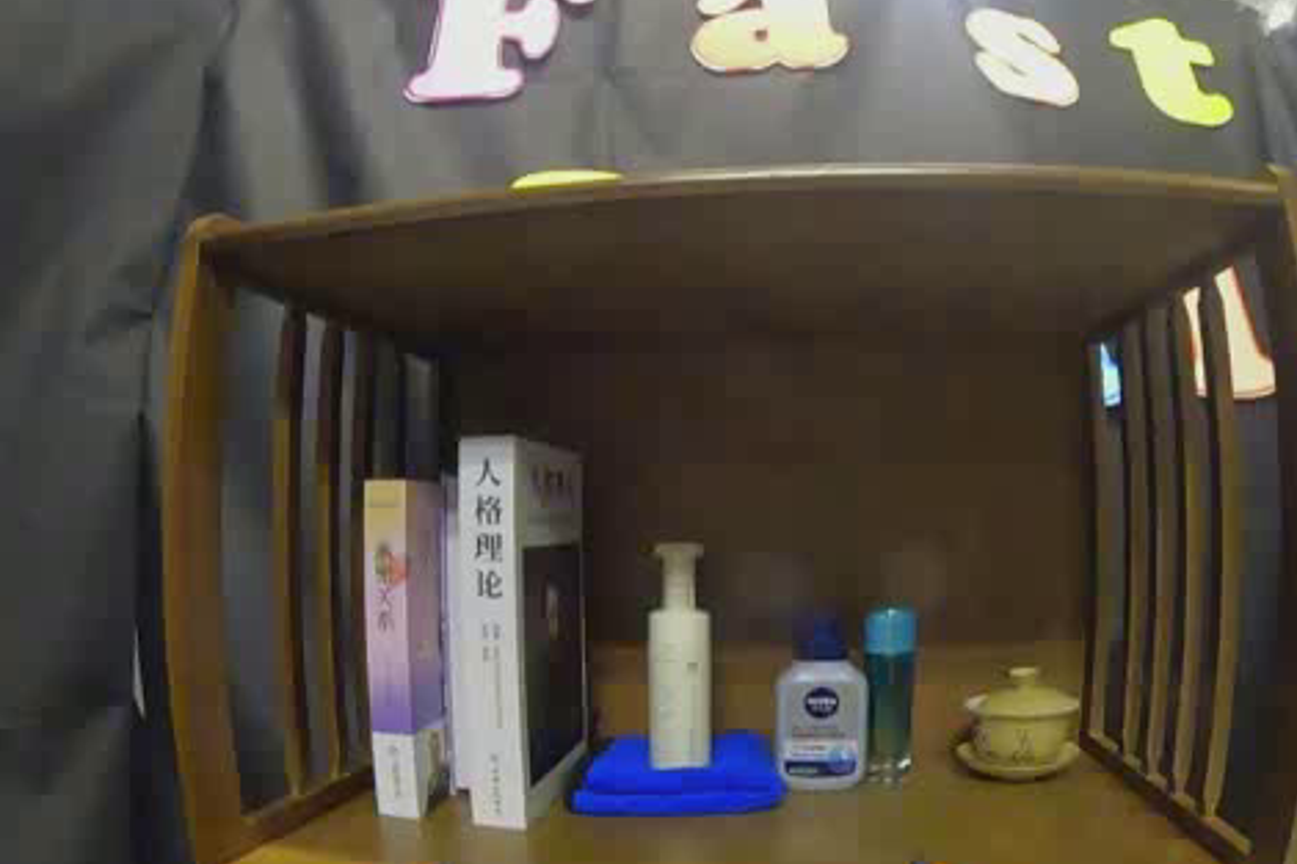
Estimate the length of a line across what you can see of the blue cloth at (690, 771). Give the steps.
Physical span ~ 12.2 cm
Edges: (586, 771), (776, 771)
Apparent span = 776 - 586 = 190 px
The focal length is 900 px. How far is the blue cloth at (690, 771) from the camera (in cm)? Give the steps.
Depth = focal length * physical span / apparent span = 900 * 12.2 / 190 = 57.8 cm
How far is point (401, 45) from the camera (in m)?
1.178
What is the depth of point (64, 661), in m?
0.783
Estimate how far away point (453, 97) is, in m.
1.168
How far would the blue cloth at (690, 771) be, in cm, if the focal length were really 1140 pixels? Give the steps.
Depth = focal length * physical span / apparent span = 1140 * 12.2 / 190 = 73.2 cm
